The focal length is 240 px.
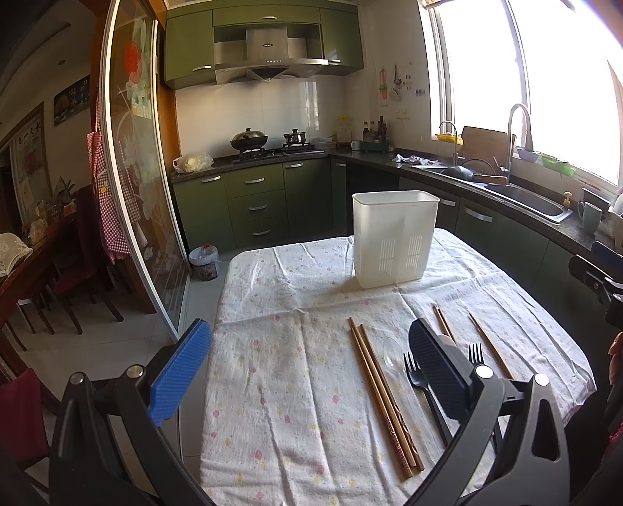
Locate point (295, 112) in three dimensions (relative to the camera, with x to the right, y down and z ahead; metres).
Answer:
(-0.138, -1.428, 2.095)

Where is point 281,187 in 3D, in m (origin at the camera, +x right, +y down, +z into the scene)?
(-0.222, -0.544, 1.859)

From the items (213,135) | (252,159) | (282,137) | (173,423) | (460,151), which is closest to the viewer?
(173,423)

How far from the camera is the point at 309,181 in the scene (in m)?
1.907

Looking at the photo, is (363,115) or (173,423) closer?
(173,423)

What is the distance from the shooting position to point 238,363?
0.292 metres

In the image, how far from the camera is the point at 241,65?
4.517 ft

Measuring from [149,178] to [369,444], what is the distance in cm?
155.7

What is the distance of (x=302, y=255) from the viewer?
0.540 metres

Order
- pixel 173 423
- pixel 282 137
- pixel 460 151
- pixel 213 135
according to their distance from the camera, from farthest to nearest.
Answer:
pixel 282 137 → pixel 213 135 → pixel 460 151 → pixel 173 423

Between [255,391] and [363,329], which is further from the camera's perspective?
[363,329]

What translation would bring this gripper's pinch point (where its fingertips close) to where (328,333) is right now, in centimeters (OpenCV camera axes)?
(2.8, 7.9, 20.5)

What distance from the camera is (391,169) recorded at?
3.779 ft

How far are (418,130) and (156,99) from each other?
1948mm

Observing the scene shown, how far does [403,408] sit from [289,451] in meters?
0.133

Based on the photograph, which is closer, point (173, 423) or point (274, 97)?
point (173, 423)

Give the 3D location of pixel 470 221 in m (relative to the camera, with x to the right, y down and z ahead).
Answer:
(0.609, -0.126, 0.753)

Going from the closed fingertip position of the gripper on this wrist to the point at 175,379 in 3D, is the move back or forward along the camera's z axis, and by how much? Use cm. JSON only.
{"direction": "back", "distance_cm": 5.9}

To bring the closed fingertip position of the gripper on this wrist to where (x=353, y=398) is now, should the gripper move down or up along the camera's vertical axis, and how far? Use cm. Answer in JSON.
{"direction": "down", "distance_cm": 13.1}

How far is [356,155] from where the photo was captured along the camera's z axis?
1598 millimetres

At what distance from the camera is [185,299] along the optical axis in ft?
4.960

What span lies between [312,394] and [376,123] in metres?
2.187

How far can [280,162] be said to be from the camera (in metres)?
1.758

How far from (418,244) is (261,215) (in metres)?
1.674

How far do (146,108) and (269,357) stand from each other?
64.64 inches

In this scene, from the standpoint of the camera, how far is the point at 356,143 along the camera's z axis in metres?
1.952

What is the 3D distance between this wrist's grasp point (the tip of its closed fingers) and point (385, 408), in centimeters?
18.4
